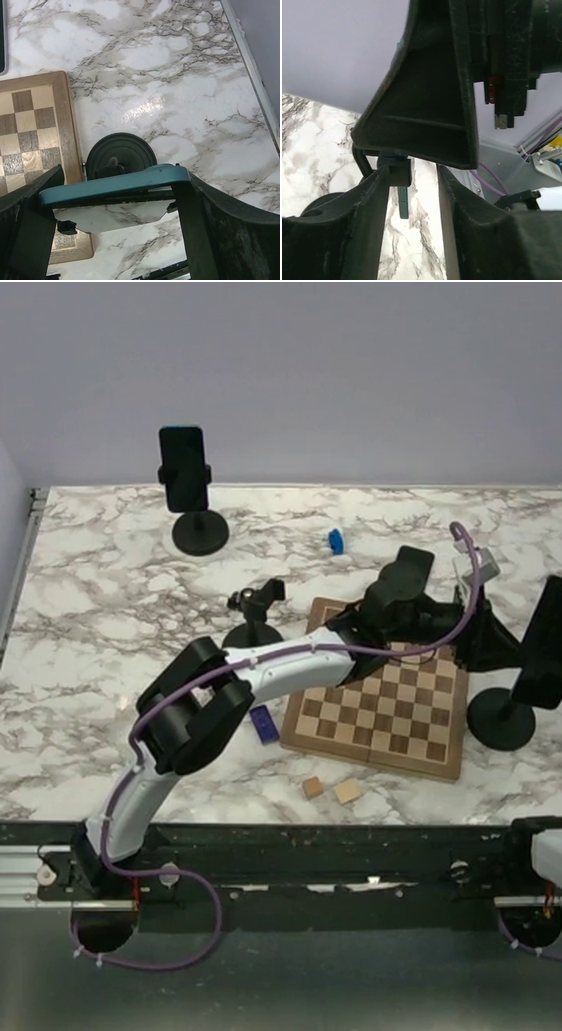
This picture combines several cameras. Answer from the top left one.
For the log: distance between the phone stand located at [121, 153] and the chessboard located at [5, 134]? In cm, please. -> 18.0 centimetres.
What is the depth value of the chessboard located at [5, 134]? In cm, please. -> 33.6 centimetres.
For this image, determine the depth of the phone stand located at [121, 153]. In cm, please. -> 35.6 centimetres.
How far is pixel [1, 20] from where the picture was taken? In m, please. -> 0.351 metres.
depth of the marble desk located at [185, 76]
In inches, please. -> 14.6 inches.
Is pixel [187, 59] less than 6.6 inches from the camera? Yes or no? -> No.
